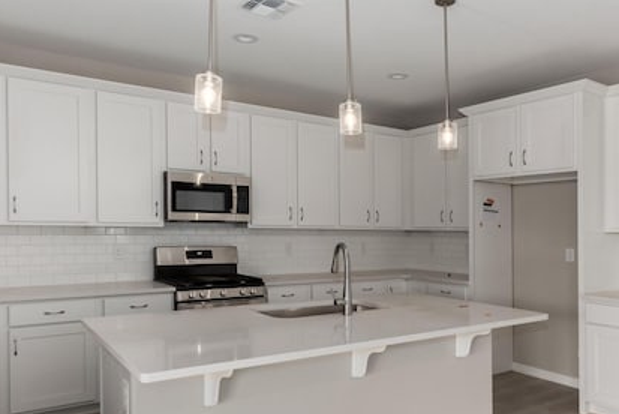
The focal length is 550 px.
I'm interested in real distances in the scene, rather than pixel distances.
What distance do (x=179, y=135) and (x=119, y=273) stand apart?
125 cm

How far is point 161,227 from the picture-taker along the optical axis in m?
4.77

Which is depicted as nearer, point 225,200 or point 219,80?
point 219,80

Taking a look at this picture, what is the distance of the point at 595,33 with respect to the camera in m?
3.78

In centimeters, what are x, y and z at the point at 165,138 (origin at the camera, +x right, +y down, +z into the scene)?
(-117, -56, 454)

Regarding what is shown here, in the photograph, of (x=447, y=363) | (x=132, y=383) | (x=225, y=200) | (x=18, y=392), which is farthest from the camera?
(x=225, y=200)

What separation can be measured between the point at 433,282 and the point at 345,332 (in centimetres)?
301

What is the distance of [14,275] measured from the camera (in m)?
4.20

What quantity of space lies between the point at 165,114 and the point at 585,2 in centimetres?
316

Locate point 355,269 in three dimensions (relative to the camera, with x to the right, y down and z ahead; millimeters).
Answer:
(518, 689, 5990)

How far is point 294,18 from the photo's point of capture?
11.8ft

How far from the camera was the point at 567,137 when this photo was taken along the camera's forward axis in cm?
409

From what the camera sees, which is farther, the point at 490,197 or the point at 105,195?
the point at 490,197

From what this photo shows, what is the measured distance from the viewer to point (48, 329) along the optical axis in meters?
3.82

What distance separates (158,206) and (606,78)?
3.91 meters

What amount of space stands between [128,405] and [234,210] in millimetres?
2646

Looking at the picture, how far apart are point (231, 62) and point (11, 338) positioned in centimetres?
260

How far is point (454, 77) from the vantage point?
16.0ft

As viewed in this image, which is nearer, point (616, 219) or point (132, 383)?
point (132, 383)

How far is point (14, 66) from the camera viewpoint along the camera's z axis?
393 cm

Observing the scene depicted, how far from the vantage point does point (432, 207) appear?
18.6 feet

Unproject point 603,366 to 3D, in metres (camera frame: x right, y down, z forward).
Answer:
(2.15, 1.17, 3.87)

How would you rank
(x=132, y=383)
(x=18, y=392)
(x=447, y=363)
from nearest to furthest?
(x=132, y=383) < (x=447, y=363) < (x=18, y=392)
